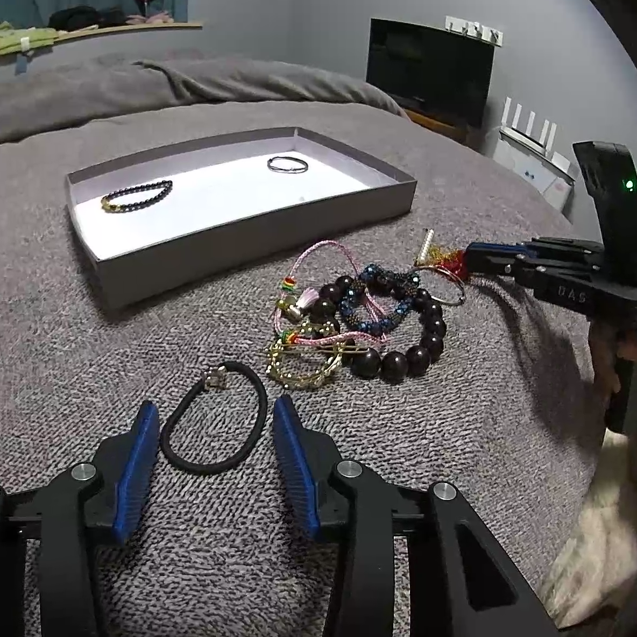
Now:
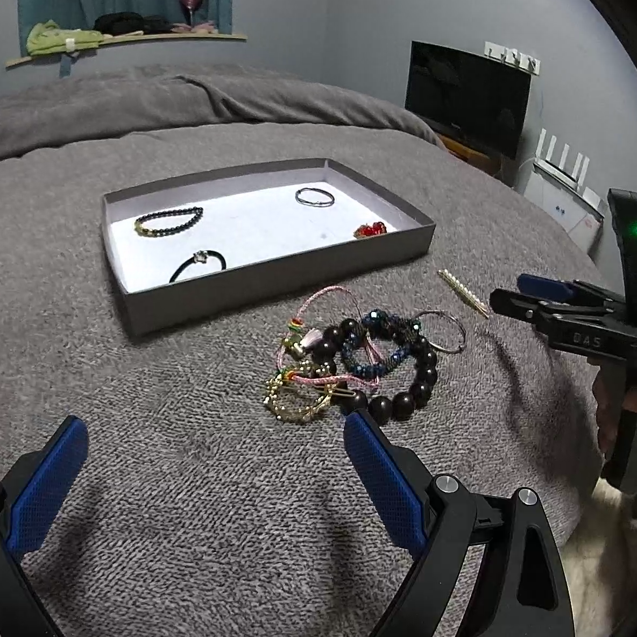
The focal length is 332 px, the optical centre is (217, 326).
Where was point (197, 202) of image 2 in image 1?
[165, 175]
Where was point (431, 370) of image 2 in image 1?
[439, 321]
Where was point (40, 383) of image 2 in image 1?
[9, 377]
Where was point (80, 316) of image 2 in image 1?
[49, 299]
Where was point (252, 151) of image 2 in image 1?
[217, 127]
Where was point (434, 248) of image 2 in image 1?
[417, 206]
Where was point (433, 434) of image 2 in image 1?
[454, 388]
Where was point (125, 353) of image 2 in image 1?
[102, 334]
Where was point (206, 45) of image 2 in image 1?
[162, 35]
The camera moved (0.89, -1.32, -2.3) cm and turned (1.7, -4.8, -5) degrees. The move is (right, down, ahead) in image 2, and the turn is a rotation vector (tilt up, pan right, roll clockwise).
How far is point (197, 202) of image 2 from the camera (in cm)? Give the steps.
Match in image 1: (165, 175)
Lens distortion: too large to triangulate
Depth ≈ 36.1 cm
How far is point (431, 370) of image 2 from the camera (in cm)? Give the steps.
Match in image 1: (439, 321)
Lens distortion: too large to triangulate
Depth ≈ 16.9 cm
